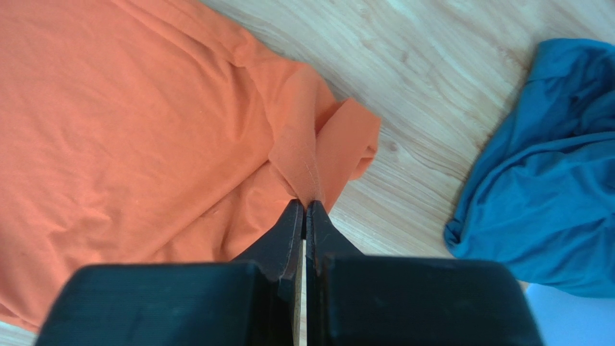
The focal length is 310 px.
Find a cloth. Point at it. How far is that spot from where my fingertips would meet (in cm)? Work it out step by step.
Where the fingertips would meet: at (302, 207), depth: about 14.9 cm
Cloth: at (532, 222), depth: about 31.9 cm
Forward = object depth - fingertip depth = 31.9 - 14.9 = 17.0 cm
Right of the fingertips: about 23.9 cm
Down from the fingertips: about 3.6 cm
Total distance = sqrt(forward^2 + right^2 + down^2) = sqrt(17.0^2 + 23.9^2 + 3.6^2) = 29.5 cm
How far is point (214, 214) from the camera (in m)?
0.279
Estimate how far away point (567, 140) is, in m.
0.262
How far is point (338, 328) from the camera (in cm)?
3.1
